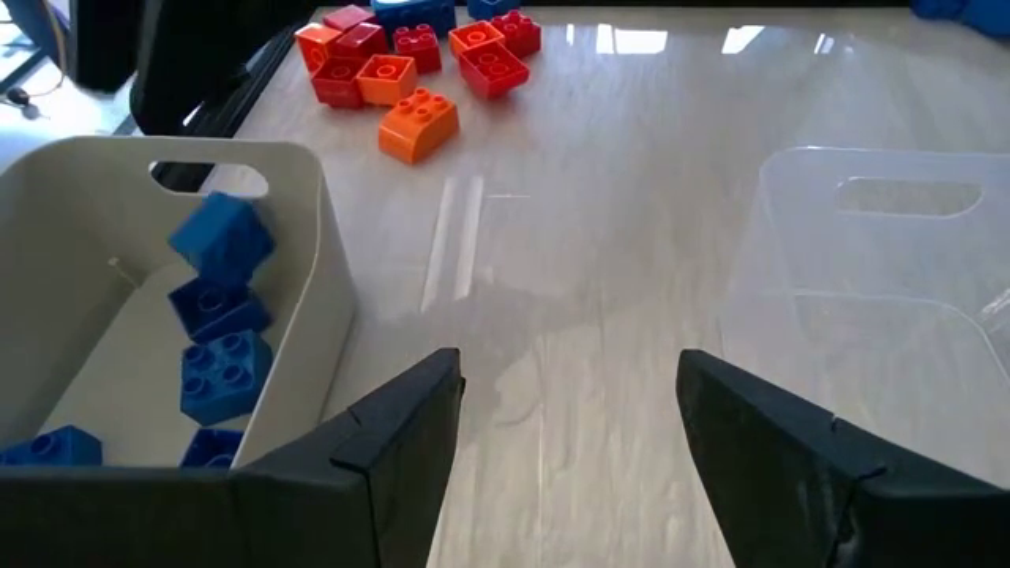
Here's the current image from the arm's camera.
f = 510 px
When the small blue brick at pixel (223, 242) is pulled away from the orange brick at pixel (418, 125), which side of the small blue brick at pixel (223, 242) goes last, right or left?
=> right
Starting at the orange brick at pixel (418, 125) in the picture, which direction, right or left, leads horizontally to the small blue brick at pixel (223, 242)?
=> left
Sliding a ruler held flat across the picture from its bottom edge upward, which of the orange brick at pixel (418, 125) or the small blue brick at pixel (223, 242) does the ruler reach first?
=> the small blue brick
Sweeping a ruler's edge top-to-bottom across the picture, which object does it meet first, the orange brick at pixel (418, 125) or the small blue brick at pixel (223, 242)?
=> the orange brick
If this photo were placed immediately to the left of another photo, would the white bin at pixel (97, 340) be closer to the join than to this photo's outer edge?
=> no
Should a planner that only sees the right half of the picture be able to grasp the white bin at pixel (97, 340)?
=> no
